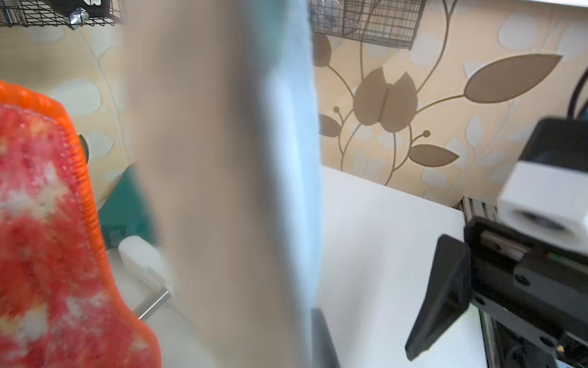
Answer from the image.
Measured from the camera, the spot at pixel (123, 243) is 40.6 cm away.
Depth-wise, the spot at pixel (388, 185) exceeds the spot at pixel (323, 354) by 65.1 cm.
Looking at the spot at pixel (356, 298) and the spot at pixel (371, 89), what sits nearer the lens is the spot at pixel (356, 298).
